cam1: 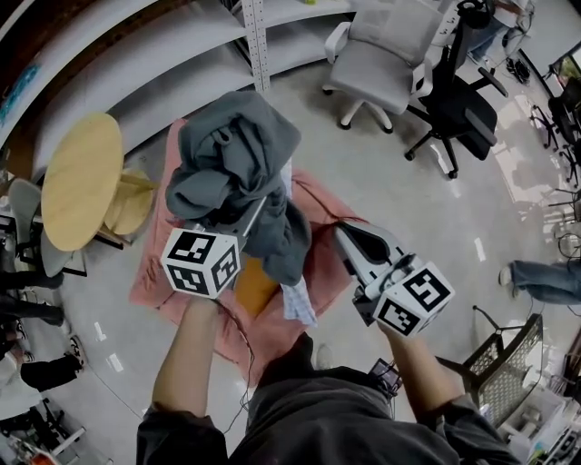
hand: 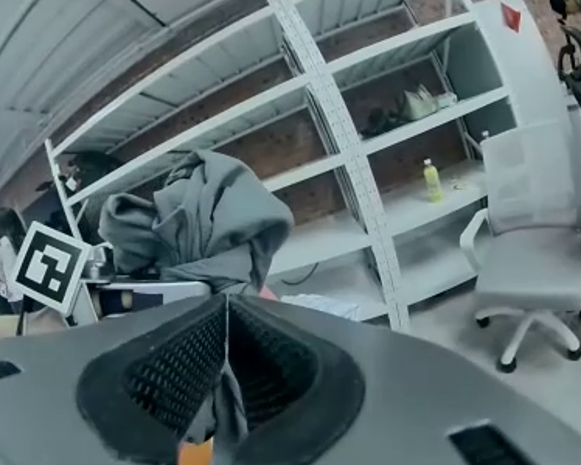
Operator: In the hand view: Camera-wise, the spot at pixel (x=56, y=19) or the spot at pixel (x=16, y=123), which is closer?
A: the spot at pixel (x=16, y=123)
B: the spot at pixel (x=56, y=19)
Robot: B: the spot at pixel (x=56, y=19)
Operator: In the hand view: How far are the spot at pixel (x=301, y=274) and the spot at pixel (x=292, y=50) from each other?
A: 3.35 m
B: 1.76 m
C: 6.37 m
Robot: B: 1.76 m
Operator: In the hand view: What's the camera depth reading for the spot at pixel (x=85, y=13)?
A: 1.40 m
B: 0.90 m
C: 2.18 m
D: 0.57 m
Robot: B: 0.90 m
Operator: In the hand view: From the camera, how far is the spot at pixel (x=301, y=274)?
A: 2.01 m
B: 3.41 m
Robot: A: 2.01 m
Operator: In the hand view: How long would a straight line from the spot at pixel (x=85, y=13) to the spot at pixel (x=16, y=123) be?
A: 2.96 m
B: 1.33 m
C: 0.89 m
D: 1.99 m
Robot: D: 1.99 m
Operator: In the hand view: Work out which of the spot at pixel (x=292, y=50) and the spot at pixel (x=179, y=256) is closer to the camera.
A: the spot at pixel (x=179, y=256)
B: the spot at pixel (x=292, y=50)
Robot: A: the spot at pixel (x=179, y=256)
